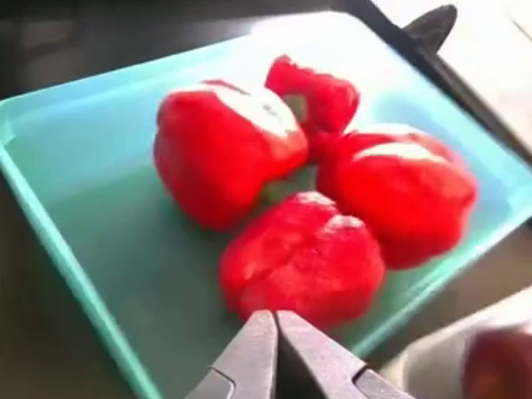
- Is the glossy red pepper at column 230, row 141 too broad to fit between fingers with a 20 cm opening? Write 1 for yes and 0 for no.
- 0
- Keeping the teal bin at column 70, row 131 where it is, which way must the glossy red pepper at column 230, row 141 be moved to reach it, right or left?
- left
